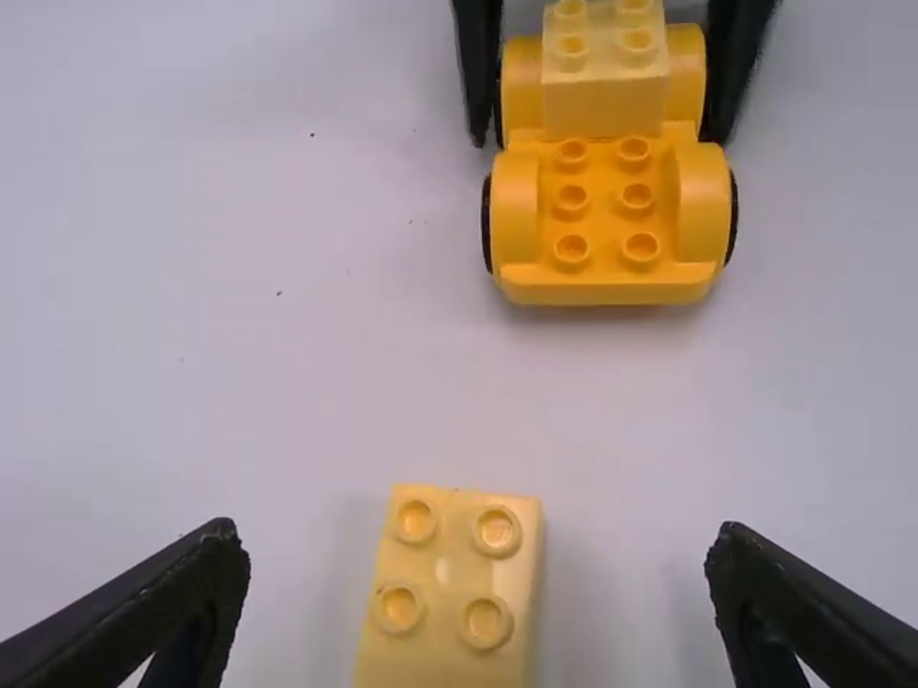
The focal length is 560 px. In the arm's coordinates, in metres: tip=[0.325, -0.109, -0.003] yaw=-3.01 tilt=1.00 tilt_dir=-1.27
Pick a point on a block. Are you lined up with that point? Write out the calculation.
Block: at (451, 609)
Going straight down, the gripper lands at: (493, 565)
Offset right in the image ≈ -0.008 m
Offset up in the image ≈ -0.007 m
Image right, in the arm's axes = (cos(yaw), sin(yaw)) = (cos(-3.01), sin(-3.01)) = (-0.991, -0.131)
Image up, in the arm's axes = (-sin(yaw), cos(yaw)) = (0.131, -0.991)
Move = offset right × image right + offset up × image up = -0.008 × (-0.991, -0.131) + (-0.007) × (0.131, -0.991) = (0.007, 0.008) m
New position = tip + move = (0.325, -0.109) + (0.007, 0.008) = (0.332, -0.101) m
Distance to move = √(0.007² + 0.008²) = 0.011 m
Lined up (within 0.02 m)? 0.011 < 0.02, so yes
